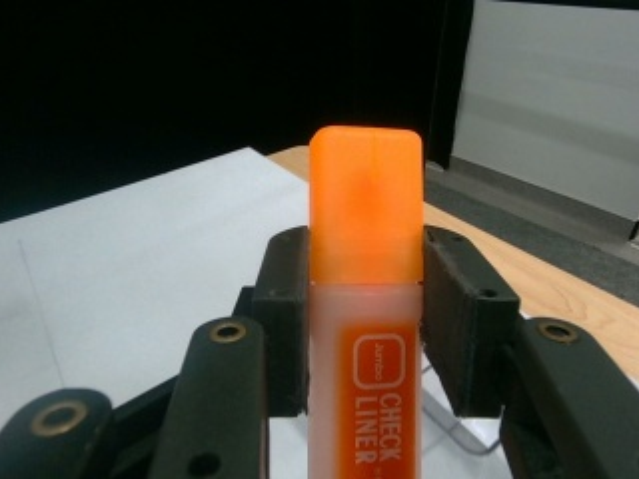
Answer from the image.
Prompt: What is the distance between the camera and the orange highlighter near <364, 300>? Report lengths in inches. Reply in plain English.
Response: Along the camera's viewing axis, the orange highlighter near <364, 300> is 4 in out.

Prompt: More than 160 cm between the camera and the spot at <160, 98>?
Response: nope

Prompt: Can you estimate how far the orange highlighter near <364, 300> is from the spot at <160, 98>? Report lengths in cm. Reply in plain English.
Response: As the crow flies, the spot at <160, 98> to the orange highlighter near <364, 300> is 104 cm.

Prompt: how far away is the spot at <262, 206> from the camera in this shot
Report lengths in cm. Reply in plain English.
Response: The range from the camera to the spot at <262, 206> is 48 cm.

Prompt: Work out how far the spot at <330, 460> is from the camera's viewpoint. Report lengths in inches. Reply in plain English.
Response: Along the camera's viewing axis, the spot at <330, 460> is 4 in out.

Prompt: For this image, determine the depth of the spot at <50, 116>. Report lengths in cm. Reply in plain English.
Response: The estimated depth of the spot at <50, 116> from the camera is 87 cm.

